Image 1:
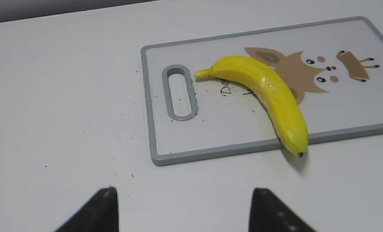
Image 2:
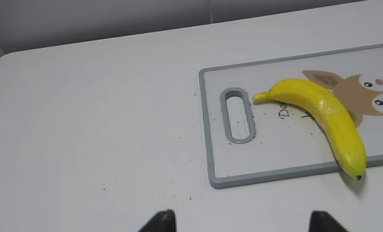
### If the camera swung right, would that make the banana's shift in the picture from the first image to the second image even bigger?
no

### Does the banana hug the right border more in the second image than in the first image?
yes

